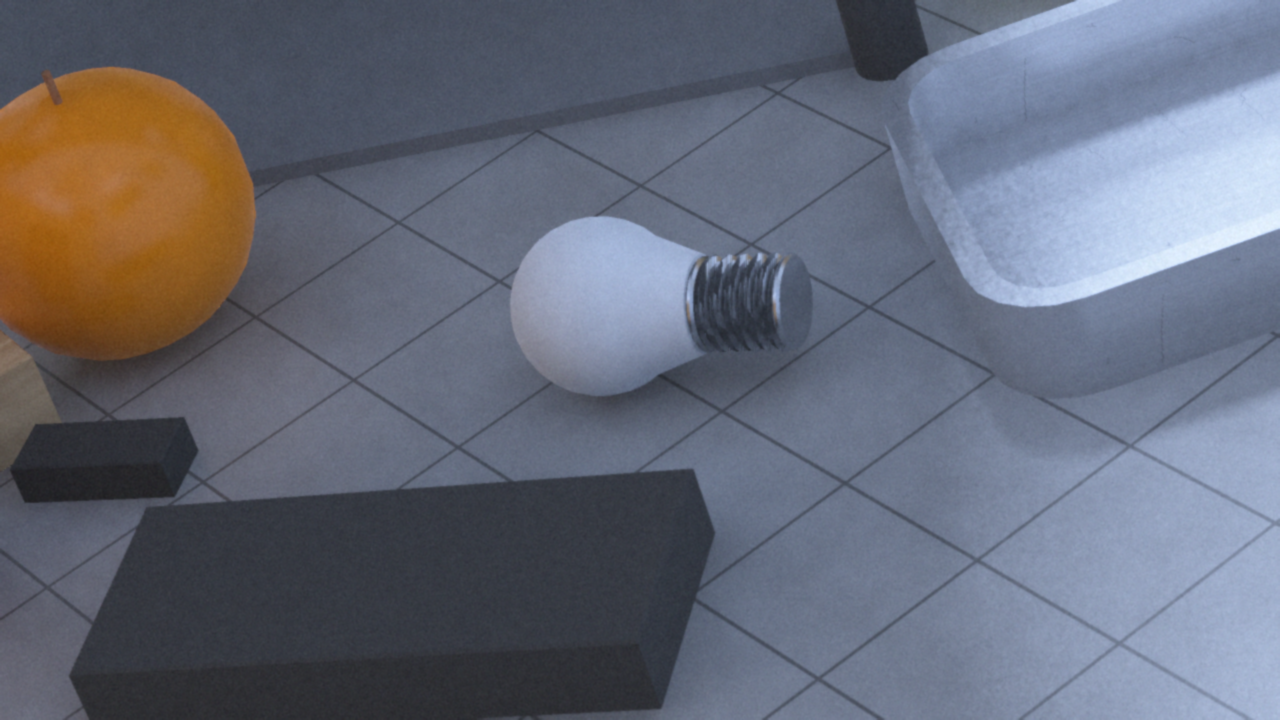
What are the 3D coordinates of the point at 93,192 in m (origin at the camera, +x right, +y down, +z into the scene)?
(-0.148, -0.045, 1.148)

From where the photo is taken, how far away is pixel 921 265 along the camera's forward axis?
3.708ft

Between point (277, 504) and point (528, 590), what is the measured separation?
0.088m

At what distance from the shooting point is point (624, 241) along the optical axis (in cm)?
109.9

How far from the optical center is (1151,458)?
1.041 m

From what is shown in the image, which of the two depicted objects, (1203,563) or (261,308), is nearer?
(1203,563)

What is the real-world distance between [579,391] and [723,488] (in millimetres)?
55

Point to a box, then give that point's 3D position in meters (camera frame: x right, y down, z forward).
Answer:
(403, 603), at (-0.058, 0.060, 1.038)

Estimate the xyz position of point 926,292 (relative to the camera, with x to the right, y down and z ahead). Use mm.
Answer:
(76, -18, 1120)

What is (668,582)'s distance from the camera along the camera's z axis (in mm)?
1026

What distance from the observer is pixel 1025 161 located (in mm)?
1150

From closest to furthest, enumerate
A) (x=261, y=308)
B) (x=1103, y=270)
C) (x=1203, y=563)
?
(x=1203, y=563) < (x=1103, y=270) < (x=261, y=308)

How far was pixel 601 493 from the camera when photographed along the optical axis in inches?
41.39

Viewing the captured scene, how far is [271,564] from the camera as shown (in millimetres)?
1065

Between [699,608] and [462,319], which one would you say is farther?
[462,319]

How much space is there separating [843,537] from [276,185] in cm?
27.2

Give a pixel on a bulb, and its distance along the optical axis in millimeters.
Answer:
(647,305), 1091 millimeters

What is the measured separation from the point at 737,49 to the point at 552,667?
275mm

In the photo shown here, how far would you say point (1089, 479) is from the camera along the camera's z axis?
1041 millimetres
